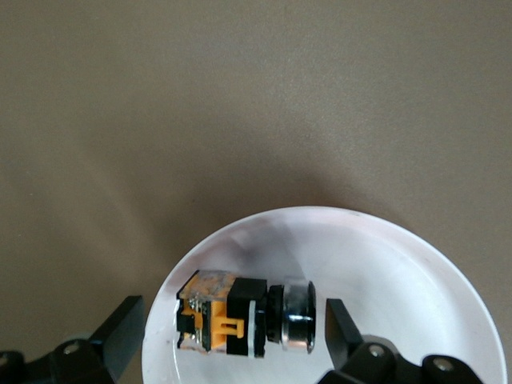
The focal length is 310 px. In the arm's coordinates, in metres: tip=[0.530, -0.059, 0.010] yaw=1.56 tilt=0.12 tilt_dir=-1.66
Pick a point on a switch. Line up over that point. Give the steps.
Switch: pixel (239, 325)
Spot straight below the gripper: (237, 306)
Offset right in the picture ~ 0.005 m
Offset up in the picture ~ 0.002 m
Picture right, in the arm's axes = (cos(yaw), sin(yaw)) = (cos(1.56), sin(1.56)) = (0.011, 1.000)
Picture up, in the arm's axes = (-sin(yaw), cos(yaw)) = (-1.000, 0.011)
Move = offset right * picture right + offset up * picture up = 0.005 * (0.011, 1.000) + 0.002 * (-1.000, 0.011) = (-0.002, 0.005) m
Goal = tip + move = (0.530, -0.059) + (-0.002, 0.005) = (0.528, -0.054) m
Distance to move = sqrt((-0.002)**2 + 0.005**2) = 0.005 m
Already lined up (within 0.02 m)? 0.005 < 0.02, so yes
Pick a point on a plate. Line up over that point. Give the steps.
Plate: pixel (383, 265)
Spot straight below the gripper: (237, 306)
Offset right in the picture ~ 0.077 m
Offset up in the picture ~ 0.021 m
Picture right, in the arm's axes = (cos(yaw), sin(yaw)) = (cos(1.56), sin(1.56)) = (0.011, 1.000)
Picture up, in the arm's axes = (-sin(yaw), cos(yaw)) = (-1.000, 0.011)
Move = offset right * picture right + offset up * picture up = 0.077 * (0.011, 1.000) + 0.021 * (-1.000, 0.011) = (-0.020, 0.077) m
Goal = tip + move = (0.530, -0.059) + (-0.020, 0.077) = (0.510, 0.018) m
Distance to move = sqrt((-0.020)**2 + 0.077**2) = 0.080 m
Already lined up (within 0.02 m)? 0.080 >= 0.02, so no
